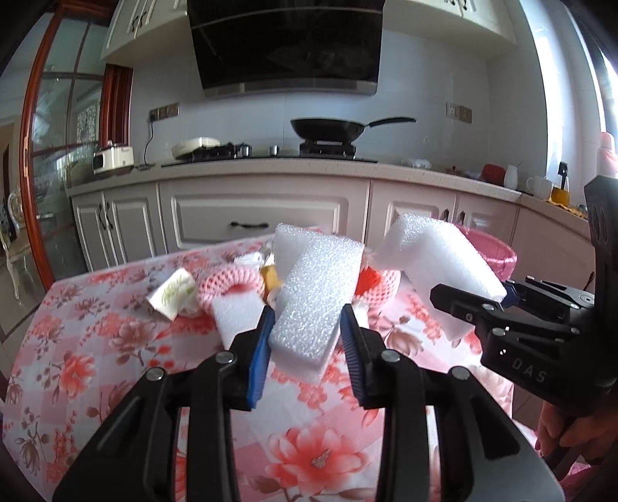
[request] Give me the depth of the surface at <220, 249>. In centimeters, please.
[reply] 55.1 centimeters
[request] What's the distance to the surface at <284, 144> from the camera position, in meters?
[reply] 1.167 meters
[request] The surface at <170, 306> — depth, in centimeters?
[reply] 31.0 centimeters
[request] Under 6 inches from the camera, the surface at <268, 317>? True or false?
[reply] true
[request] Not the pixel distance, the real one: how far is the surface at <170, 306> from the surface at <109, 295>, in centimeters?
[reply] 17.6 centimeters
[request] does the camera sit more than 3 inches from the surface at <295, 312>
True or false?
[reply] true
